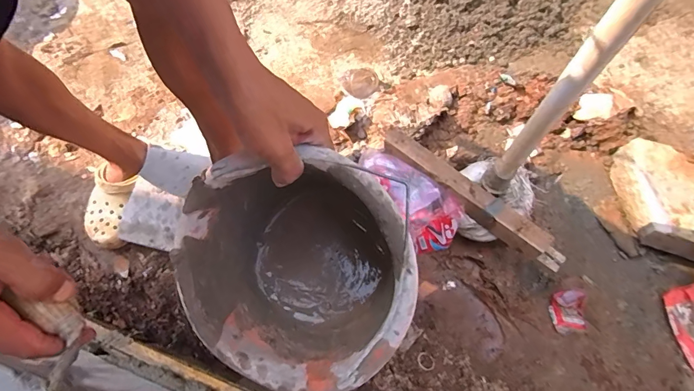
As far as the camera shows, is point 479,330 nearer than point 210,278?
No

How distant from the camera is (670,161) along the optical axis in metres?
0.75

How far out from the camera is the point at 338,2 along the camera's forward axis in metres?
0.94

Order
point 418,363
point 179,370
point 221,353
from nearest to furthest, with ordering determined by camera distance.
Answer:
point 221,353 → point 179,370 → point 418,363

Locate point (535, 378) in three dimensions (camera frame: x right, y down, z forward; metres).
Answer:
(0.335, 0.324, 0.690)

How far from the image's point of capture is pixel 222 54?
0.960ft

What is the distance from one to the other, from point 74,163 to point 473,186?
87.1 centimetres

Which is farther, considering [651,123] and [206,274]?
[651,123]

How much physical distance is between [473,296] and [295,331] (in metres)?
0.43

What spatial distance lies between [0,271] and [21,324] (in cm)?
4.1

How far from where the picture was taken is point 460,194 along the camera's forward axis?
706mm

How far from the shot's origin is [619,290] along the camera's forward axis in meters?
0.74

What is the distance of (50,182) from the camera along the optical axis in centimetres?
85.8

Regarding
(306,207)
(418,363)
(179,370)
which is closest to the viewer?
(306,207)

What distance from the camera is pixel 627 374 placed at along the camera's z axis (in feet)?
2.26

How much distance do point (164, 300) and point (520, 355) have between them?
2.316ft

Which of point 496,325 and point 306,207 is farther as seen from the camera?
point 496,325

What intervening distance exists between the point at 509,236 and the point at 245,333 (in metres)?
0.48

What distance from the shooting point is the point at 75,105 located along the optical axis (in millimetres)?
675

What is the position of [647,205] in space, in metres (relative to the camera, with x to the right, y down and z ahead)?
(0.555, 0.019, 0.720)

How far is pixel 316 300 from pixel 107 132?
0.57 meters

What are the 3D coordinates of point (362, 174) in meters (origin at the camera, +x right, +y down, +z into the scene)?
(0.014, -0.018, 0.342)

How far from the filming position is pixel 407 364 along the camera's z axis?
0.69 m
